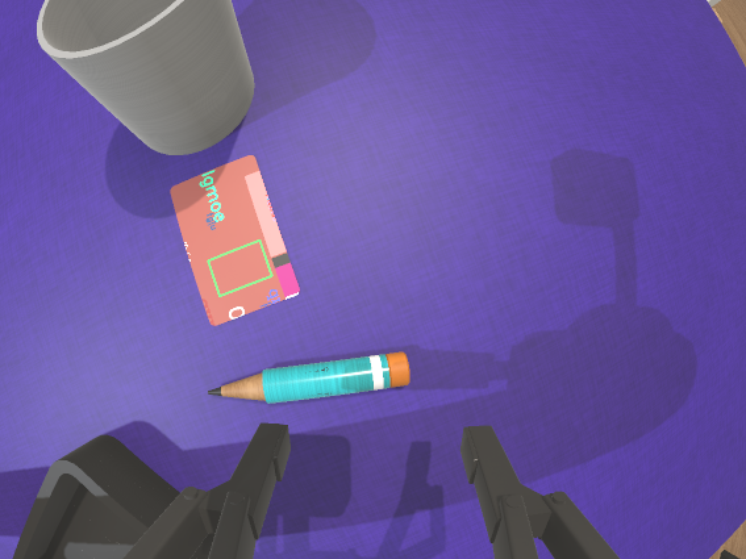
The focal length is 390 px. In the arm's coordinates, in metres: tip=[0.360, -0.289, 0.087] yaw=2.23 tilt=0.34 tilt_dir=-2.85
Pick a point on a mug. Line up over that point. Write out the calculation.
Mug: at (155, 66)
Going straight down, the gripper lands at: (359, 396)
Error right in the image: about -0.088 m
Error up in the image: about 0.144 m
Image right, in the arm's axes = (cos(yaw), sin(yaw)) = (cos(2.23), sin(2.23)) = (-0.612, 0.790)
Image up, in the arm's axes = (-sin(yaw), cos(yaw)) = (-0.790, -0.612)
Move = error right * image right + error up * image up = -0.088 * (-0.612, 0.790) + 0.144 * (-0.790, -0.612) = (-0.060, -0.158) m
Goal = tip + move = (0.360, -0.289) + (-0.060, -0.158) = (0.300, -0.447) m
Distance to move = sqrt((-0.060)^2 + (-0.158)^2) = 0.169 m
Lined up to begin with (within 0.02 m)? 0.169 >= 0.02, so no
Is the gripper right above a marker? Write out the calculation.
Marker: at (321, 379)
Going straight down, the gripper lands at: (359, 396)
Error right in the image: about -0.021 m
Error up in the image: about 0.014 m
Image right, in the arm's axes = (cos(yaw), sin(yaw)) = (cos(2.23), sin(2.23)) = (-0.612, 0.790)
Image up, in the arm's axes = (-sin(yaw), cos(yaw)) = (-0.790, -0.612)
Move = error right * image right + error up * image up = -0.021 * (-0.612, 0.790) + 0.014 * (-0.790, -0.612) = (0.002, -0.025) m
Goal = tip + move = (0.360, -0.289) + (0.002, -0.025) = (0.362, -0.314) m
Distance to move = sqrt(0.002^2 + (-0.025)^2) = 0.025 m
Lined up (within 0.02 m)? 0.025 >= 0.02, so no
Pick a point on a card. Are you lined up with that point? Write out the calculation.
Card: at (233, 241)
Going straight down, the gripper lands at: (359, 396)
Error right in the image: about -0.070 m
Error up in the image: about 0.086 m
Image right, in the arm's axes = (cos(yaw), sin(yaw)) = (cos(2.23), sin(2.23)) = (-0.612, 0.790)
Image up, in the arm's axes = (-sin(yaw), cos(yaw)) = (-0.790, -0.612)
Move = error right * image right + error up * image up = -0.070 * (-0.612, 0.790) + 0.086 * (-0.790, -0.612) = (-0.025, -0.108) m
Goal = tip + move = (0.360, -0.289) + (-0.025, -0.108) = (0.335, -0.397) m
Distance to move = sqrt((-0.025)^2 + (-0.108)^2) = 0.111 m
Lined up (within 0.02 m)? 0.111 >= 0.02, so no
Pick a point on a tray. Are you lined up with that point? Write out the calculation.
Tray: at (94, 535)
Going straight down, the gripper lands at: (359, 396)
Error right in the image: about -0.186 m
Error up in the image: about -0.108 m
Image right, in the arm's axes = (cos(yaw), sin(yaw)) = (cos(2.23), sin(2.23)) = (-0.612, 0.790)
Image up, in the arm's axes = (-sin(yaw), cos(yaw)) = (-0.790, -0.612)
Move = error right * image right + error up * image up = -0.186 * (-0.612, 0.790) + (-0.108) * (-0.790, -0.612) = (0.199, -0.081) m
Goal = tip + move = (0.360, -0.289) + (0.199, -0.081) = (0.559, -0.370) m
Distance to move = sqrt(0.199^2 + (-0.081)^2) = 0.215 m
Lined up (within 0.02 m)? 0.215 >= 0.02, so no
